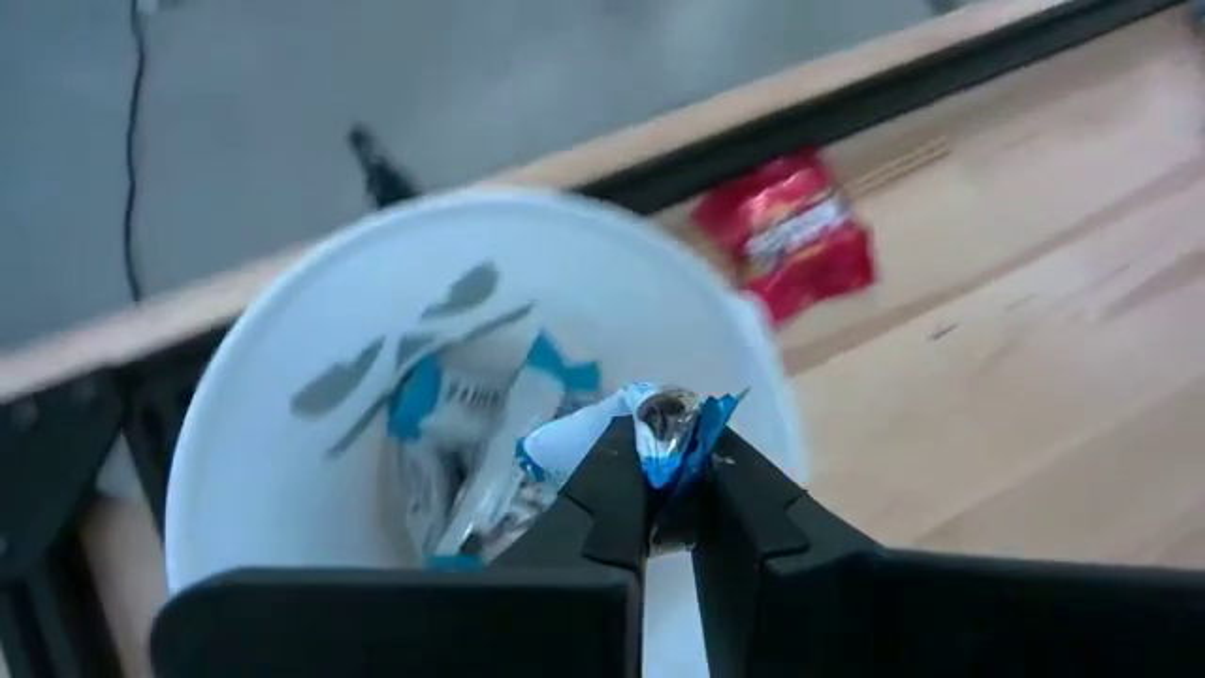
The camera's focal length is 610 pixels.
Q1. Looking at the picture, what's the actual width of the red pack @ (776, 217)?
A1. 6.2 centimetres

Q2. Which would the camera see as farther away: the white bucket @ (273, 501) or the red pack @ (776, 217)?
A2. the red pack

